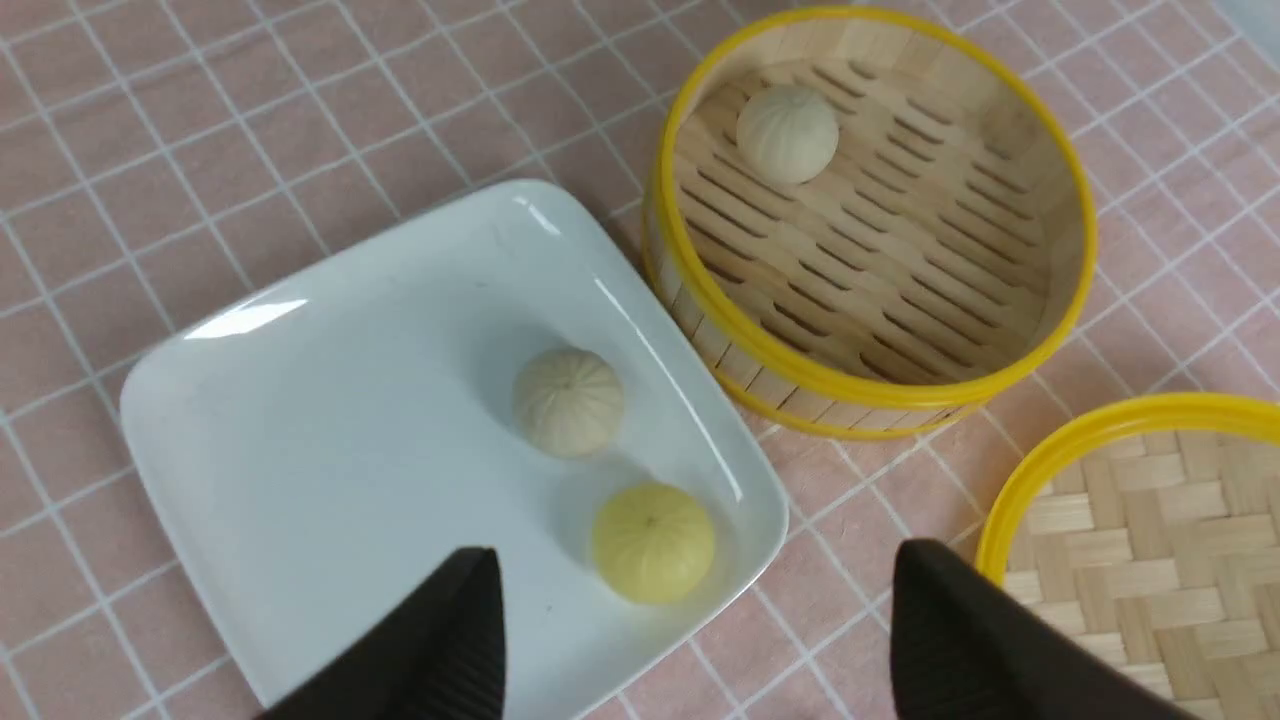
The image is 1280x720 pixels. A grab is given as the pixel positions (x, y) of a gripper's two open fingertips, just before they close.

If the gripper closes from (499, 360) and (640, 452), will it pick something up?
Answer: Yes

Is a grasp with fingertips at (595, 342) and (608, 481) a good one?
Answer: Yes

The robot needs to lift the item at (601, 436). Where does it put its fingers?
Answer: [[489, 401], [640, 422]]

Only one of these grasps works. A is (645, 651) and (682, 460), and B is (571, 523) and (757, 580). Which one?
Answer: A

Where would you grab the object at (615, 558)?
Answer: [[572, 552], [725, 544]]

